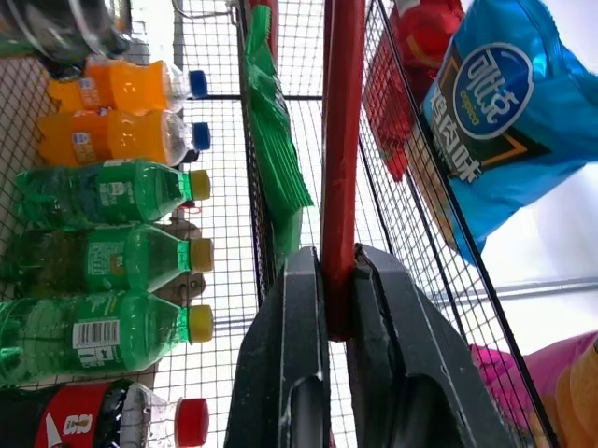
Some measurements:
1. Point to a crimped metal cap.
Not in this picture
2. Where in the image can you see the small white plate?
Not visible
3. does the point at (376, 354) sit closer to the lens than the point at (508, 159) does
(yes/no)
Yes
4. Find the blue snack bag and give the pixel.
(491, 122)
